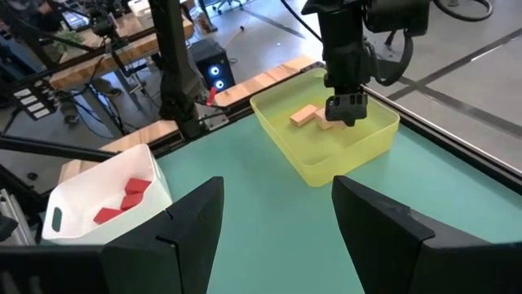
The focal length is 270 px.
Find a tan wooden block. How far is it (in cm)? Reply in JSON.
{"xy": [303, 115], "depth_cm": 57.2}
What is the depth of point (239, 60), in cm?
301.3
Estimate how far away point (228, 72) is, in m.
2.099
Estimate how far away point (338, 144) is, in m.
0.510
